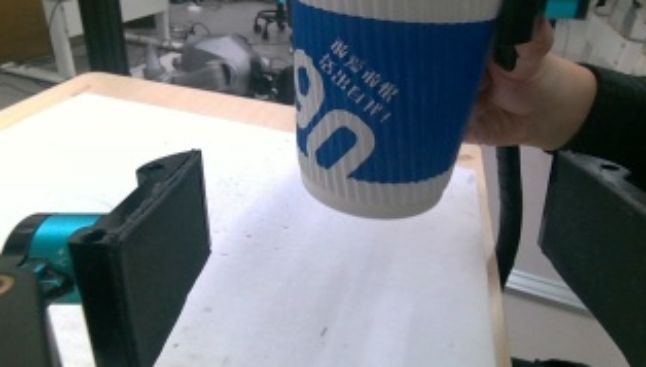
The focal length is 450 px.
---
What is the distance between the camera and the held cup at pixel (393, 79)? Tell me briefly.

Around 127 mm.

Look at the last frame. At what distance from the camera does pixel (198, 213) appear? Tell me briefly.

Somewhere near 97 mm.

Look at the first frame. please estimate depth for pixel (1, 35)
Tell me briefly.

That's 2190 mm.

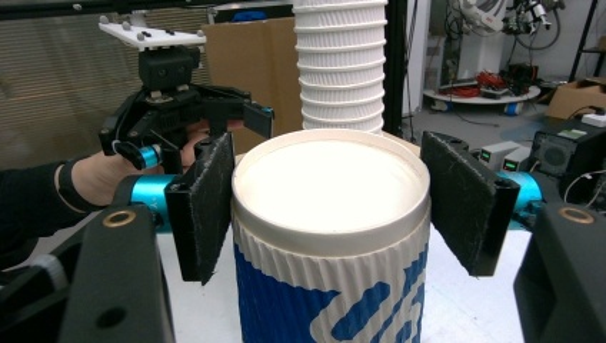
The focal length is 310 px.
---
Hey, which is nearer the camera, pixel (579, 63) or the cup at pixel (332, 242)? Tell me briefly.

That would be the cup at pixel (332, 242).

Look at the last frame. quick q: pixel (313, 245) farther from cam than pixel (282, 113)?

no

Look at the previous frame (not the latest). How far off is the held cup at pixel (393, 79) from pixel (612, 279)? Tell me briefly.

Estimated: 74 mm.

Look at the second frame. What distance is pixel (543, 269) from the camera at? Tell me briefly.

67 mm from the camera.

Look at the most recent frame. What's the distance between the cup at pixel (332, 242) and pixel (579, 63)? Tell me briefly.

3666 mm

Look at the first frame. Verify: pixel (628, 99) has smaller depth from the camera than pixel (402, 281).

yes

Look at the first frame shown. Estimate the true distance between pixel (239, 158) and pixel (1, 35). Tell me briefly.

Straight line: 2371 mm.

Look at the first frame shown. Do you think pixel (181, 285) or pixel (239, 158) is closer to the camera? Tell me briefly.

Closer: pixel (181, 285)

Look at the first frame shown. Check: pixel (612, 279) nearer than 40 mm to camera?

no

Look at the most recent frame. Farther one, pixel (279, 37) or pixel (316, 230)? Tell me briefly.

Pixel (279, 37) lies farther out.

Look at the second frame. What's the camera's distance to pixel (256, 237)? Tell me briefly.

It's about 82 mm away.

